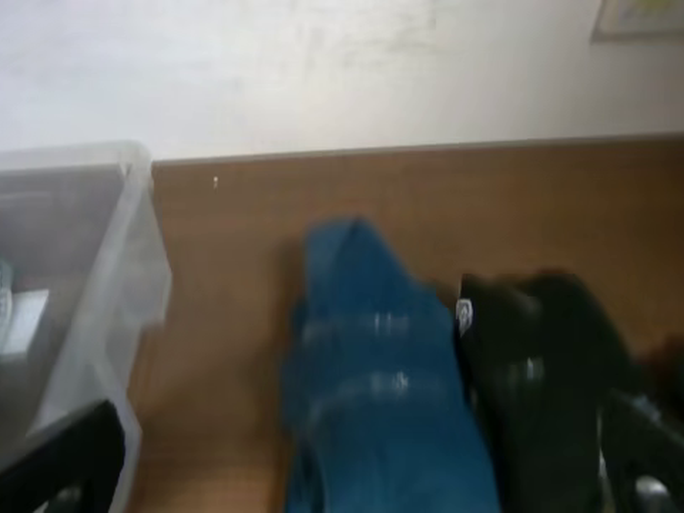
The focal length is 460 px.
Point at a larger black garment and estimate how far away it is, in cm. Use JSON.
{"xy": [542, 351], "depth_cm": 33.0}
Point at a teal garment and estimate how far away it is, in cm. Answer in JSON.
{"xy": [391, 458], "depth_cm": 25.1}
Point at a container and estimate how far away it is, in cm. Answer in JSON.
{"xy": [64, 213], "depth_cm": 41.3}
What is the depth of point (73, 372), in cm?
23.7
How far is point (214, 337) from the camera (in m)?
0.414
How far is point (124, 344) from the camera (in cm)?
36.2
